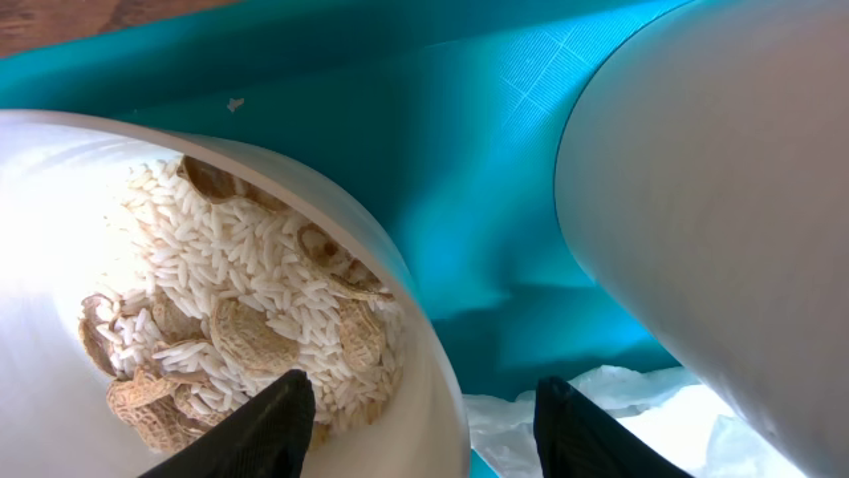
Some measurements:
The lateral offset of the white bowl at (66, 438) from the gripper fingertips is four inches left.
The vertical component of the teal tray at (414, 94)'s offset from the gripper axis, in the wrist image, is two inches up.
